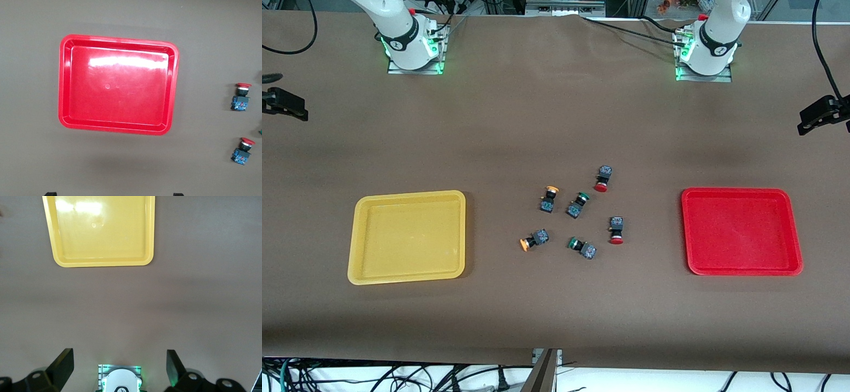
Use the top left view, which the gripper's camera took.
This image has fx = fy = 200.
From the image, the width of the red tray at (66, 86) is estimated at 33.0 cm.
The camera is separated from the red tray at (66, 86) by 57.0 cm.
